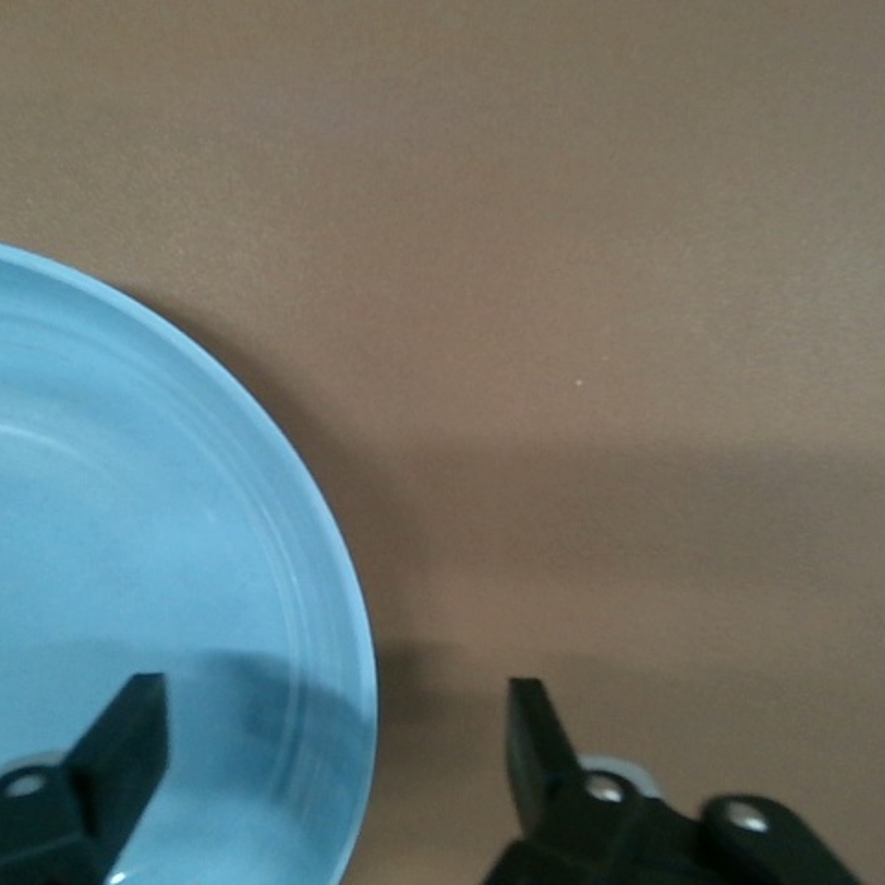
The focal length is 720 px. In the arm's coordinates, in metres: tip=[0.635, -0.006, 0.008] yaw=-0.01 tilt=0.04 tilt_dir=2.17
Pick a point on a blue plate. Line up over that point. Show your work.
Blue plate: pixel (50, 507)
Spot straight below the gripper: (342, 705)
Offset right in the picture ≈ -0.068 m
Offset up in the picture ≈ 0.045 m
Picture right, in the arm's axes = (cos(yaw), sin(yaw)) = (cos(-0.01), sin(-0.01)) = (1.000, -0.010)
Picture up, in the arm's axes = (-sin(yaw), cos(yaw)) = (0.010, 1.000)
Move = offset right · picture right + offset up · picture up = -0.068 · (1.000, -0.010) + 0.045 · (0.010, 1.000) = (-0.068, 0.046) m
Goal = tip + move = (0.635, -0.006) + (-0.068, 0.046) = (0.567, 0.040) m
Length of the move = √((-0.068)² + 0.046²) = 0.082 m
Lined up to begin with (within 0.02 m)? 0.082 ≥ 0.02, so no
